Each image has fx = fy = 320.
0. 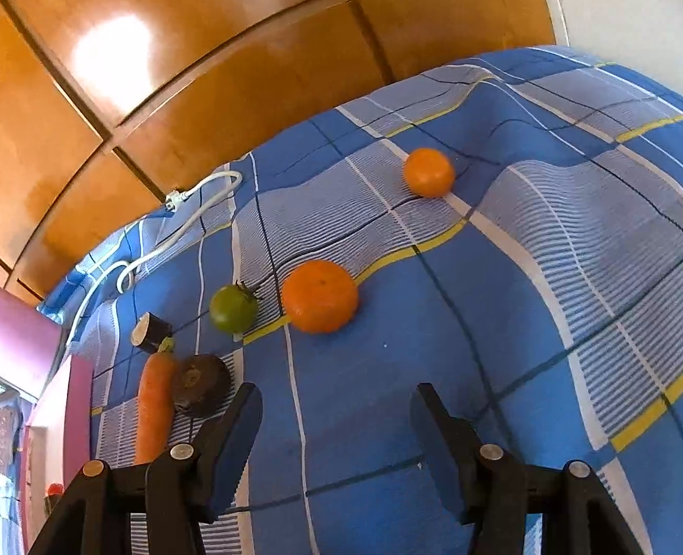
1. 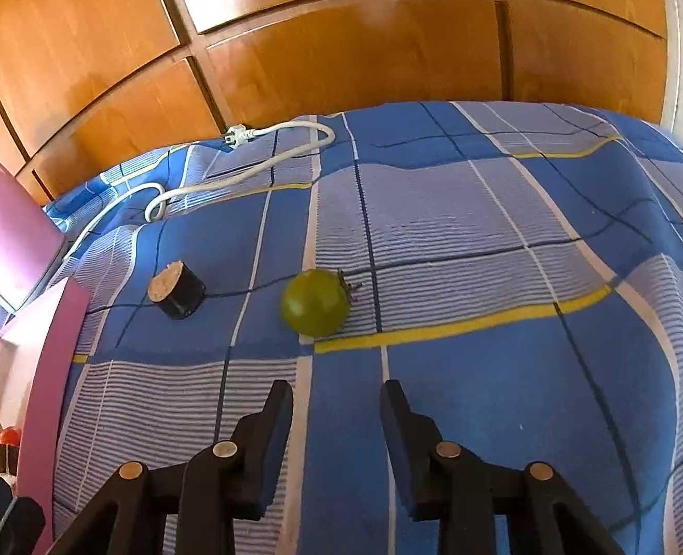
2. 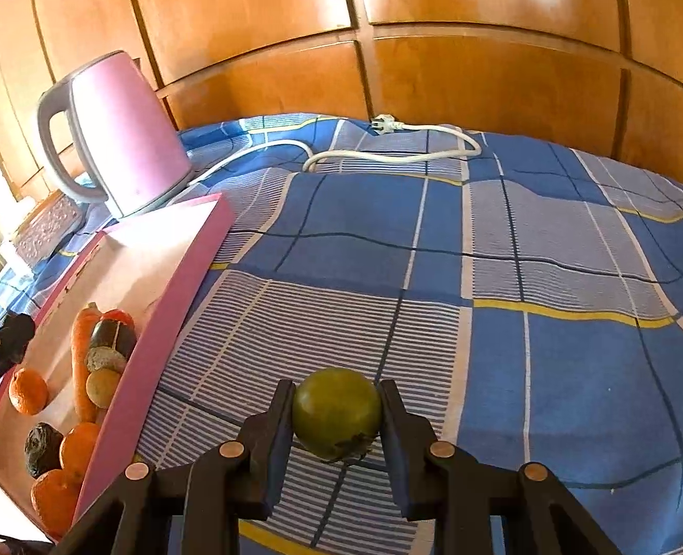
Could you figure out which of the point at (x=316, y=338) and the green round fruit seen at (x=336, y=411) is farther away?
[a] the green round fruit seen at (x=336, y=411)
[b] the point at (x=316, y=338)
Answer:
b
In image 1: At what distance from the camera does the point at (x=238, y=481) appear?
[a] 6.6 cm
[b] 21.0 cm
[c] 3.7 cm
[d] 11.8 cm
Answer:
a
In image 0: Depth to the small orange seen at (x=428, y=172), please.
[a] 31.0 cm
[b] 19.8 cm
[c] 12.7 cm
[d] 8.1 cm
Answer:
b
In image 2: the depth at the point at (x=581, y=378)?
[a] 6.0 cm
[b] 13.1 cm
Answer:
b
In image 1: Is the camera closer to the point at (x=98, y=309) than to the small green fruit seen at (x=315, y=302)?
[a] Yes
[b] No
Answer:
b
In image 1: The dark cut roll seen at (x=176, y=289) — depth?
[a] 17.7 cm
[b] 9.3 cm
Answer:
a
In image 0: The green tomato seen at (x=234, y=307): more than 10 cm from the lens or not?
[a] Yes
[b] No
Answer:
a
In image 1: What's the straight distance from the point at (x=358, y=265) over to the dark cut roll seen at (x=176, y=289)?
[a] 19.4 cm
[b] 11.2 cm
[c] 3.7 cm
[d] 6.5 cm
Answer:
b
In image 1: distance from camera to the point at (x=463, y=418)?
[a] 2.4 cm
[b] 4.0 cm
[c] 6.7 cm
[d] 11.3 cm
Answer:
d
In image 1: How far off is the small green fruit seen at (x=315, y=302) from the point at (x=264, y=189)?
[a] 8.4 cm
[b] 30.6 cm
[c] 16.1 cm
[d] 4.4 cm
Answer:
c
